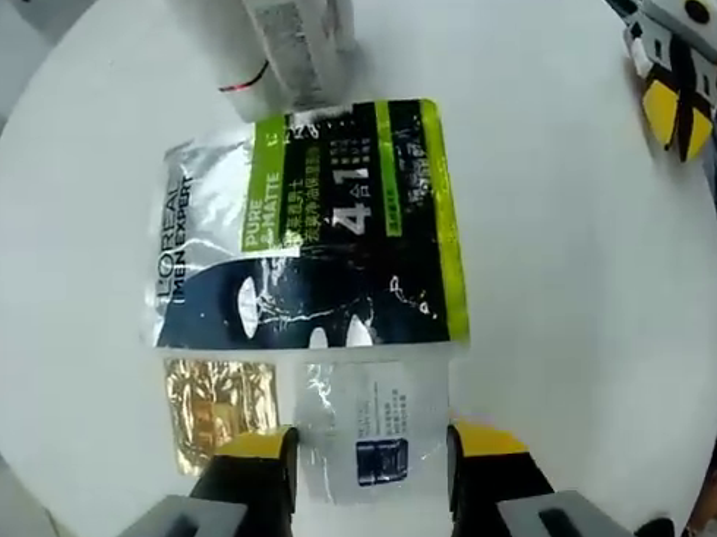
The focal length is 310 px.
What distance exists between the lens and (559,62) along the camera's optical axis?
0.503ft

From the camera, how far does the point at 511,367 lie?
0.118 meters

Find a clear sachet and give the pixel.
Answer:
[373, 427]

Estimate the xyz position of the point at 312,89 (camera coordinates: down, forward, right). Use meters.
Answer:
(-0.088, 0.133, -0.023)

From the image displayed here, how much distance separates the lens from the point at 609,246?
124 millimetres

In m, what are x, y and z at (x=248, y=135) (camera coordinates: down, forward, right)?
(-0.073, 0.151, -0.060)

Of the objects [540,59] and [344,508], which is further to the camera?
[540,59]

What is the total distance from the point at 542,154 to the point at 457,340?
0.109 m

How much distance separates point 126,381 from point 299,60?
18.6cm

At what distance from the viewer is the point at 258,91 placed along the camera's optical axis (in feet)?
0.421

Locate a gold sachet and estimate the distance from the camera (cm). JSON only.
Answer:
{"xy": [220, 410], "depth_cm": 12.4}

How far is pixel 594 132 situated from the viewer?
0.139 metres

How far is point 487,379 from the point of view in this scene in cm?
11.8

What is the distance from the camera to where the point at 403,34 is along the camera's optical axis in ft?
0.536

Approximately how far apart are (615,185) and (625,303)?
0.070 meters

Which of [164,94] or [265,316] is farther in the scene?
[164,94]

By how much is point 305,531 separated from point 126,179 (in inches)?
9.13

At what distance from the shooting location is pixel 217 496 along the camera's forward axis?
0.193 feet

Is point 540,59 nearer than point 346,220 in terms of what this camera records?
No
